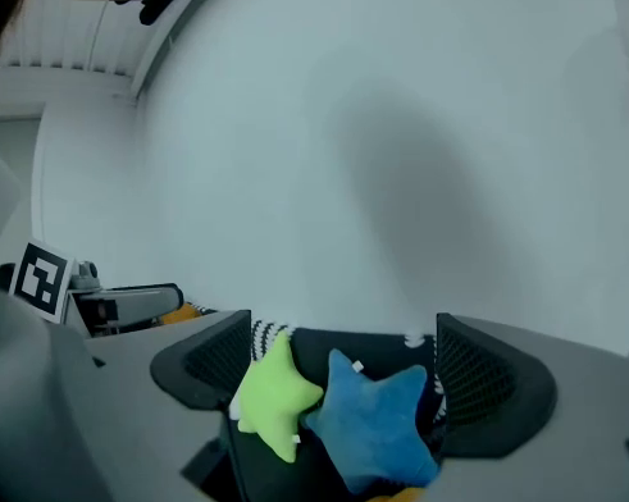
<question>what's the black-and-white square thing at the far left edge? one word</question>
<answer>Marker</answer>
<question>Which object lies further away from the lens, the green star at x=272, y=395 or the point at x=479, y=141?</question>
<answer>It's the green star at x=272, y=395.</answer>
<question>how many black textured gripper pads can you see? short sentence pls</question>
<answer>There are two black gripper pads.</answer>
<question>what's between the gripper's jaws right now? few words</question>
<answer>a green star and a blue star</answer>
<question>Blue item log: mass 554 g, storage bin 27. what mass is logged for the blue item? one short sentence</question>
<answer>The blue item's logged mass is 554 g.</answer>
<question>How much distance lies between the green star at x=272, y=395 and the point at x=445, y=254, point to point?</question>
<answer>The distance is about 56.9 cm.</answer>
